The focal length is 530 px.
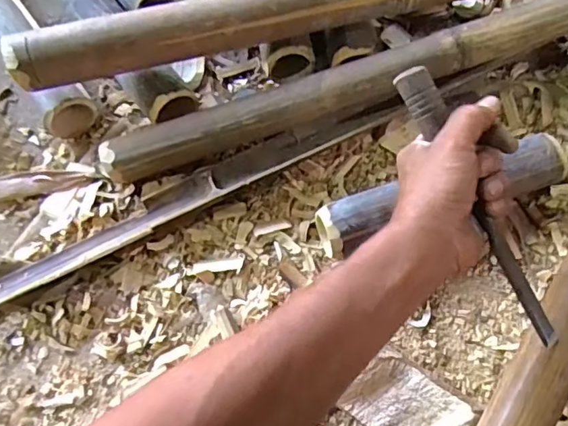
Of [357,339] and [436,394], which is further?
[436,394]

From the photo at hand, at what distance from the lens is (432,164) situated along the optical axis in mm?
361

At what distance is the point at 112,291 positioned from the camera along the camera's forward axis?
54.5 cm

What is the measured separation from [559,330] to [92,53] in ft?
1.587

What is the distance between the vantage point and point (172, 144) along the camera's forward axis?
0.540m

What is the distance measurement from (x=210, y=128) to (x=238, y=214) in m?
0.093

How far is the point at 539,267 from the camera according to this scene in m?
0.527

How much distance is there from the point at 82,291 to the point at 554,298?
1.438 feet

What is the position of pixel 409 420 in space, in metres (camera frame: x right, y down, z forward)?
(0.110, 0.182, 0.458)

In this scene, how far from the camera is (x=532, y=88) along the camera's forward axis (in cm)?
58.1

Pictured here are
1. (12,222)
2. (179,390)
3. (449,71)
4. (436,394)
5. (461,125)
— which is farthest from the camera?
(12,222)

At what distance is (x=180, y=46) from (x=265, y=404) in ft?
1.232

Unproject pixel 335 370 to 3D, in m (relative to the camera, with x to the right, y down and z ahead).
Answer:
(0.031, 0.093, 0.314)

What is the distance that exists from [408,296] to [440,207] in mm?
62

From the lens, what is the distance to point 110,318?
0.541m

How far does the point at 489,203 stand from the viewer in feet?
1.256

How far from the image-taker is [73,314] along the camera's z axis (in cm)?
54.1

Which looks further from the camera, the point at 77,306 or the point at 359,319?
the point at 77,306

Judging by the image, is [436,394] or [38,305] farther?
[38,305]

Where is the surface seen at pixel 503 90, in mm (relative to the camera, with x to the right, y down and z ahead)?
(253, -141, 591)

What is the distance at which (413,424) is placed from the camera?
458mm

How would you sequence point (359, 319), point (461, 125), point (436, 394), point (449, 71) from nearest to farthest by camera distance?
1. point (359, 319)
2. point (461, 125)
3. point (436, 394)
4. point (449, 71)

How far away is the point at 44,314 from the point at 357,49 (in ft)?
1.346
